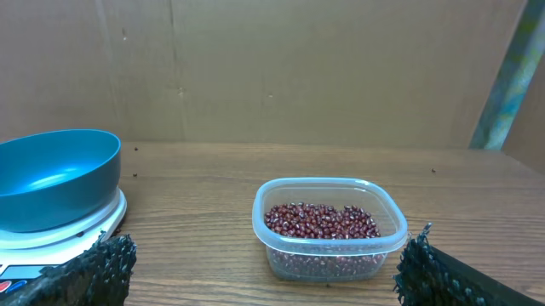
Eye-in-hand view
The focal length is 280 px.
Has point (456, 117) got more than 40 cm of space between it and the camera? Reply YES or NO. YES
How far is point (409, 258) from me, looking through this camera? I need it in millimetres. approx. 93 mm
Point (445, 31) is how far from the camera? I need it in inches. approx. 20.9 in
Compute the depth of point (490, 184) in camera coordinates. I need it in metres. approx. 0.495 m
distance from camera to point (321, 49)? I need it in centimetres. approx. 54.5 cm
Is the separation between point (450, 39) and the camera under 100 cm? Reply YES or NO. YES
